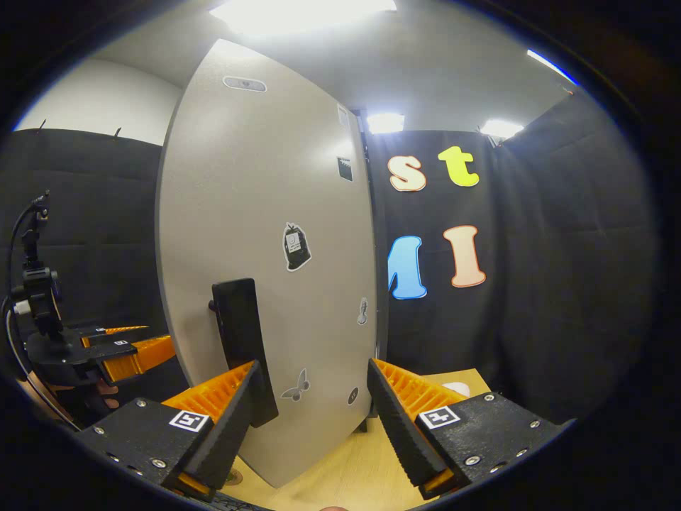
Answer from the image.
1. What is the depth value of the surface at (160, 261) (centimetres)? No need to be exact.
Depth: 11 cm.
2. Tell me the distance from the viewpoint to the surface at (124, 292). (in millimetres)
The depth is 553 mm.
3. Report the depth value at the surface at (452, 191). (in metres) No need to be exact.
I'd say 0.93 m.
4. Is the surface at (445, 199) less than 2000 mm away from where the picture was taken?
Yes
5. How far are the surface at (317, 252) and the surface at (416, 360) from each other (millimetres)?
Roughly 841 mm.
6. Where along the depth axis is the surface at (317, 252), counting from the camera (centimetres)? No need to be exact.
Somewhere near 26 cm.
